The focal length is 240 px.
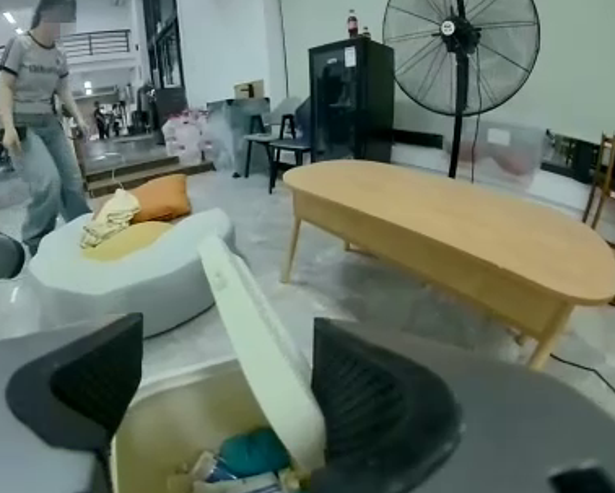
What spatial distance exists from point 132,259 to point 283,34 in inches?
105.85

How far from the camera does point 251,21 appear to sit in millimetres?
1963

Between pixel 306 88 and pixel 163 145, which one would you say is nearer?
pixel 306 88

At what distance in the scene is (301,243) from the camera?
1.349 metres

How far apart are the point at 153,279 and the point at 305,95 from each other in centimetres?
237.0

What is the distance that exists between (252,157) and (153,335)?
2113 mm

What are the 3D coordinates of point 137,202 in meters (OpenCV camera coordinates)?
(-0.783, -0.188, 0.943)

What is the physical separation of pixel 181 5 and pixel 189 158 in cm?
299.7

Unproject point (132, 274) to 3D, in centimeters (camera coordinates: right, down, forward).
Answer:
(-53.8, 10.9, 64.8)

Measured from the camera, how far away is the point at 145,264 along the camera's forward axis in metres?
0.693

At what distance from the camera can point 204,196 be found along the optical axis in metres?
1.938

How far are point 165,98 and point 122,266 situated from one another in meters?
3.288

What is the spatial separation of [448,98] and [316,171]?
2.606 feet

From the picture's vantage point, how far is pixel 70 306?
55.5cm

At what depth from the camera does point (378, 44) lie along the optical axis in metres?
1.157

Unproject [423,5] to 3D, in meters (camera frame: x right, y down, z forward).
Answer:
(0.653, -1.068, 0.848)

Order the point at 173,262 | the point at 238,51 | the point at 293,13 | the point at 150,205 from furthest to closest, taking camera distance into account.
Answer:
the point at 238,51 → the point at 293,13 → the point at 150,205 → the point at 173,262

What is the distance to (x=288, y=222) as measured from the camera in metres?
1.559

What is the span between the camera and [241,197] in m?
1.914

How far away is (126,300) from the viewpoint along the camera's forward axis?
610 mm

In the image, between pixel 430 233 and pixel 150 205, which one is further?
pixel 150 205

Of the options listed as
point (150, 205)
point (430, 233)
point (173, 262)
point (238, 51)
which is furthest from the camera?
point (238, 51)

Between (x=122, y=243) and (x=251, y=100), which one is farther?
(x=251, y=100)
